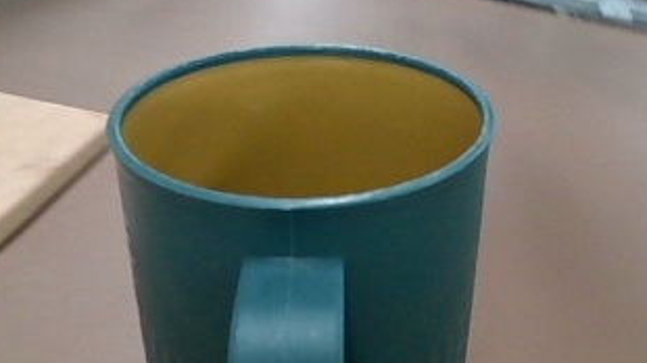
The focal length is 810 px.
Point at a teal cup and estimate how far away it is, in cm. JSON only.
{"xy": [301, 182], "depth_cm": 19.7}
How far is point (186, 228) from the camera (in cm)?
13.4
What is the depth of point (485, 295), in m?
0.424
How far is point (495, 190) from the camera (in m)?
0.571
